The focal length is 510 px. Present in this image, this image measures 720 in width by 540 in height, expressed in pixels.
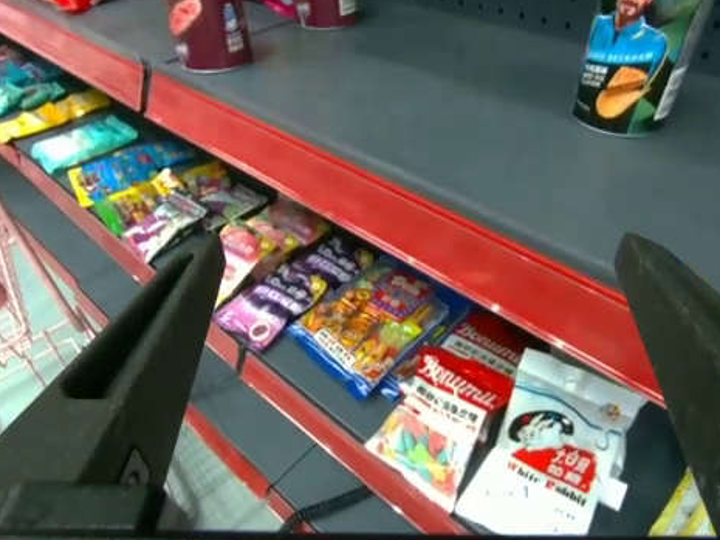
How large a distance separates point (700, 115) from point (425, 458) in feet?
1.44

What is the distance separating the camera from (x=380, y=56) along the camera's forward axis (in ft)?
1.51

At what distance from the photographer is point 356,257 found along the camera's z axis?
0.85 meters

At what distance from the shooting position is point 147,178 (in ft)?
3.48

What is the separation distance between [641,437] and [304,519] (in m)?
0.62

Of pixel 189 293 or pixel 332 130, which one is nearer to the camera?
pixel 189 293

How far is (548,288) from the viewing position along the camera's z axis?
250mm

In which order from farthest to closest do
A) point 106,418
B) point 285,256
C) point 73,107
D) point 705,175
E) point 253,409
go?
1. point 73,107
2. point 253,409
3. point 285,256
4. point 705,175
5. point 106,418

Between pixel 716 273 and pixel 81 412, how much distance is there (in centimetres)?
27.0

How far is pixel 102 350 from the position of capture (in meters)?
0.09

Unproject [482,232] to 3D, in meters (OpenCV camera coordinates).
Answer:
(0.065, -0.020, 0.269)

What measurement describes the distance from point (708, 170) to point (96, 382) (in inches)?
13.94

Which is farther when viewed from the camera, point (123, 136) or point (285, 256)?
point (123, 136)

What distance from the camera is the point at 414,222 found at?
29.6 cm

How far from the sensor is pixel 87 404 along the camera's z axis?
0.255 feet

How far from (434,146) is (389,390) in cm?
41.1

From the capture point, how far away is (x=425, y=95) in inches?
15.64

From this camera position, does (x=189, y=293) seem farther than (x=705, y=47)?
No

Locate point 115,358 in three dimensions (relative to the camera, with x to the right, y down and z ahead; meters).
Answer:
(-0.042, 0.015, 0.089)

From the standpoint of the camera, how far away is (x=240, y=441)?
3.558 feet

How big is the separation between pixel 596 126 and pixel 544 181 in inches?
3.29

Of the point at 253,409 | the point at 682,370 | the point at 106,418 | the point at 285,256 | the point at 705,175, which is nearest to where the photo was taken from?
the point at 106,418

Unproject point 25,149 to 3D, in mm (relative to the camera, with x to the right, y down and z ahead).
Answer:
(-762, -276, 1192)
